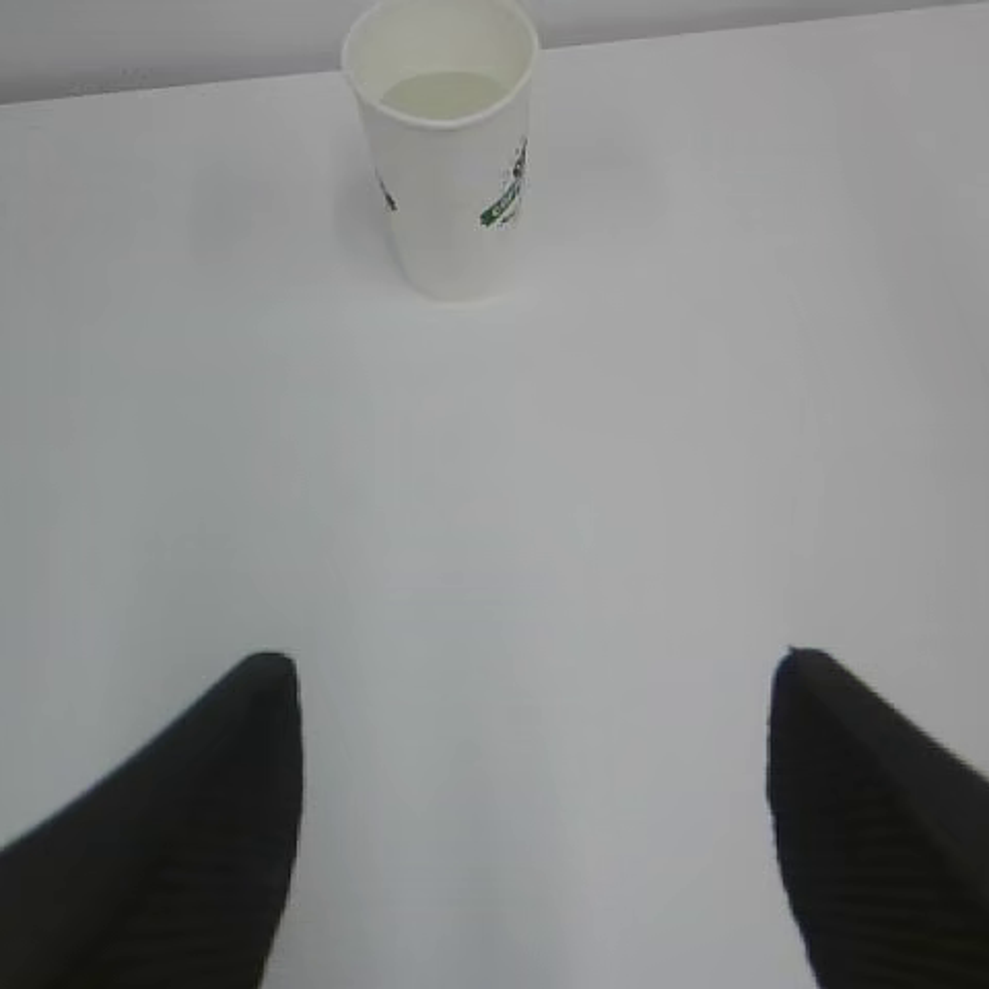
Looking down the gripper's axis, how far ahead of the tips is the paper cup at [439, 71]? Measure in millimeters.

382 millimeters.

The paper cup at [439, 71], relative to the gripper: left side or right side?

Left.

